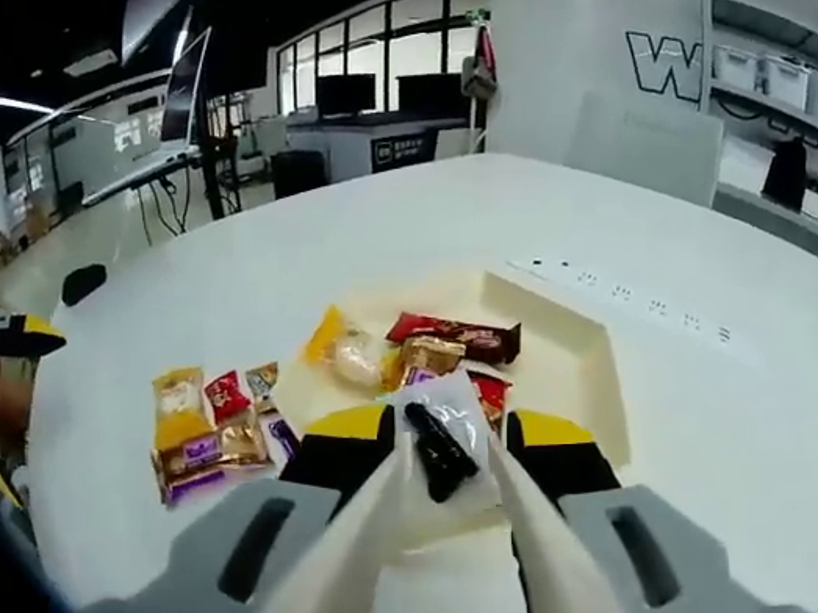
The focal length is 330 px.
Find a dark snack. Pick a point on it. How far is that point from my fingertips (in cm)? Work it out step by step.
Where the fingertips would meet: at (473, 395), depth ≈ 12.8 cm
Dark snack: at (487, 344), depth ≈ 22.1 cm
Ahead = object depth − fingertip depth = 22.1 − 12.8 = 9.3 cm
Right of the fingertips ≈ 1.7 cm
Down from the fingertips ≈ 0.3 cm
Straight-line distance = √(ahead² + right² + down²) = √(9.3² + 1.7² + 0.3²) = 9.5 cm
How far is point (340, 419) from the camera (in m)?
0.088
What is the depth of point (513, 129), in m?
2.370
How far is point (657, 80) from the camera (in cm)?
171.9
